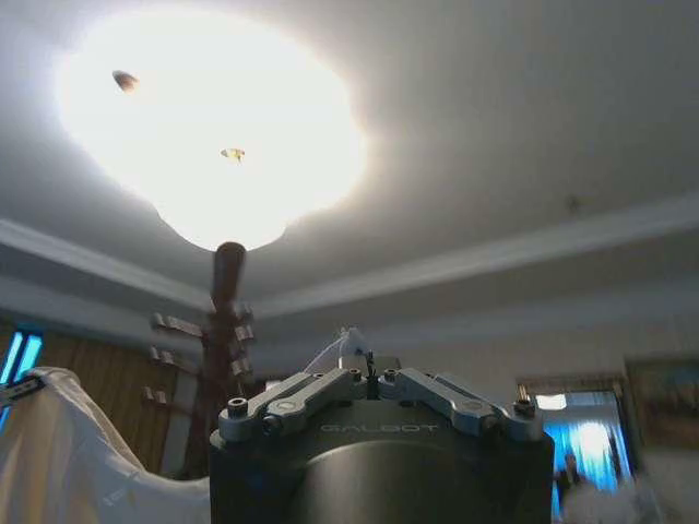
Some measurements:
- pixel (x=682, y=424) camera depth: 264.8 centimeters
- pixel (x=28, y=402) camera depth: 48.0 centimeters
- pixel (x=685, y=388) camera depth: 266.9 centimeters
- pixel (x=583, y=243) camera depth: 241.1 centimeters
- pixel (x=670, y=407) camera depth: 269.6 centimeters
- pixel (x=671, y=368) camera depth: 272.7 centimeters
